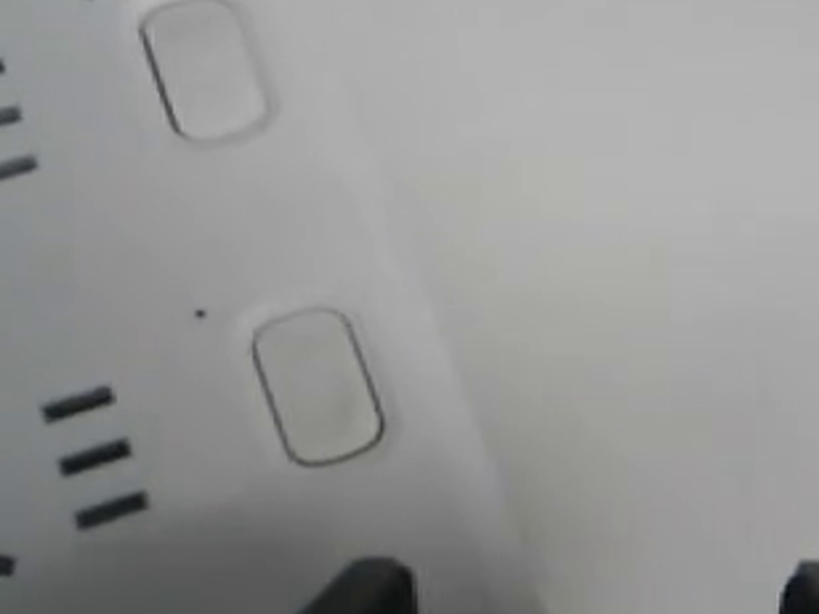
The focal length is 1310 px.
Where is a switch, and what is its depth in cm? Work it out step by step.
Pixel: (309, 360)
Opposite edges: (295, 317), (342, 458)
Size in the image = sqrt((342 - 295)^2 + (458 - 317)^2) = 149 px
Actual size: about 1.8 cm
Distance from the camera = focal length * actual size / size in the image = 1310 * 1.8 / 149 = 15.8 cm
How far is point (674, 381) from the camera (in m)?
0.18
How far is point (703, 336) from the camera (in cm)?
18.6
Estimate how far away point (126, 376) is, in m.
0.15
